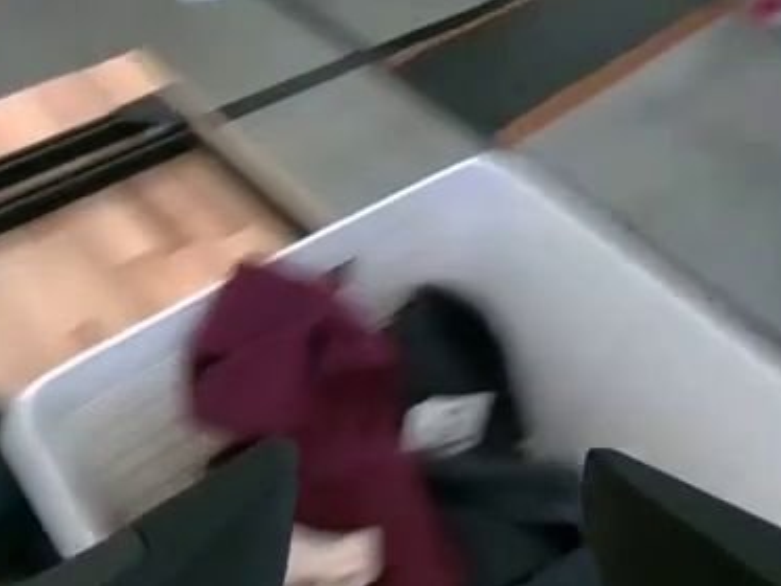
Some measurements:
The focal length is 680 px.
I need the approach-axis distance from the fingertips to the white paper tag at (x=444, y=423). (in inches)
About 9.1 inches
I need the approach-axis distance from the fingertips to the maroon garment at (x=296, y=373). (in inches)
About 8.1 inches
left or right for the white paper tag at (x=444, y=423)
Right
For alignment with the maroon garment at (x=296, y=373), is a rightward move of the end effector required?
No
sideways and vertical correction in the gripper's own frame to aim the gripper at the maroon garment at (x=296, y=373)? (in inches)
Left: 1.9 inches / down: 2.2 inches
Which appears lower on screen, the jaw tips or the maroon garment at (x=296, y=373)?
The jaw tips
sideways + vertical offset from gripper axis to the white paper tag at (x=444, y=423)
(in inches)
Right: 1.1 inches / down: 3.7 inches
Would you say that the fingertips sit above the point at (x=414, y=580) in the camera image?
Yes
